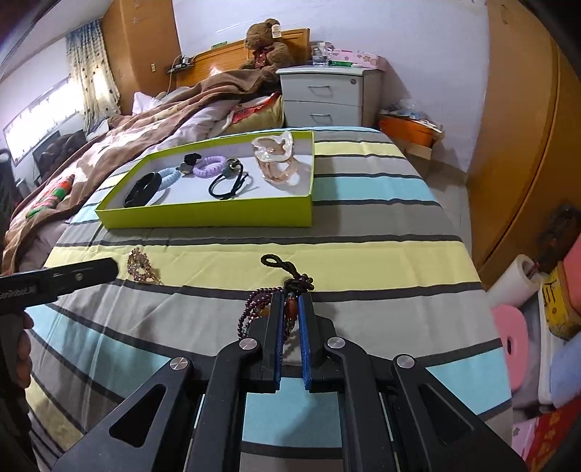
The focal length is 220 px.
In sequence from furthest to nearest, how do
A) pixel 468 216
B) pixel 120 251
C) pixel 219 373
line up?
1. pixel 468 216
2. pixel 120 251
3. pixel 219 373

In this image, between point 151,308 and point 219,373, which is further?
point 151,308

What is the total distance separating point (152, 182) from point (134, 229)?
0.06 meters

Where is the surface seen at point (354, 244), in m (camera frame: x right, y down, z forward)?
(0.053, 0.001, 0.174)

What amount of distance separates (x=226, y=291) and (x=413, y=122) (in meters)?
1.15

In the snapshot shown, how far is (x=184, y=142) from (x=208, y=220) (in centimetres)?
58.3

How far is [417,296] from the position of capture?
5.38 inches

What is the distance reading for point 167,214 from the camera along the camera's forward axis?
19.5 centimetres

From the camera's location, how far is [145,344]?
0.424 feet

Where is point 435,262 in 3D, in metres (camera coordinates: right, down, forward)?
(0.118, 0.015, 0.153)

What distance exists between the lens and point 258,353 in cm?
7.5

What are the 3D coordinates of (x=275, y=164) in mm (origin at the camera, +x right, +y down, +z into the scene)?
(-14, -79, 214)

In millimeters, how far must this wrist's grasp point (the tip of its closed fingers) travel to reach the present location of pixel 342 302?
38

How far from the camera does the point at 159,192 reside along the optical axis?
263 millimetres

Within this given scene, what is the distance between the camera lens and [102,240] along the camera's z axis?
214 millimetres

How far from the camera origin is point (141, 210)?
192 millimetres

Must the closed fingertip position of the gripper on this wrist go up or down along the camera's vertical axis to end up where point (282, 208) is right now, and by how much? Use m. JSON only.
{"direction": "up", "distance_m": 0.065}

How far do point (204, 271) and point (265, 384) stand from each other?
0.413ft

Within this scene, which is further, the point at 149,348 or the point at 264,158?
the point at 264,158

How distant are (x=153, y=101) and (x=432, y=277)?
2.06 meters

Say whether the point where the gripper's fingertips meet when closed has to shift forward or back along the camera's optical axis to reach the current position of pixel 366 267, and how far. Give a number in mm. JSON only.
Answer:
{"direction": "forward", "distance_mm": 30}

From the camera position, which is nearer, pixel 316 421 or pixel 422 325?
pixel 316 421

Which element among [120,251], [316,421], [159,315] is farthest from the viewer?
[120,251]

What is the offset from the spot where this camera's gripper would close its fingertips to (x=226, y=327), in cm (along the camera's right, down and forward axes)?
(-4.3, 1.9, 0.9)

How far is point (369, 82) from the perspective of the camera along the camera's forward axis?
74.2 cm

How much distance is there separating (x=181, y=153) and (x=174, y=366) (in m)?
0.33

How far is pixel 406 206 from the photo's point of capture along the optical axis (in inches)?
7.86
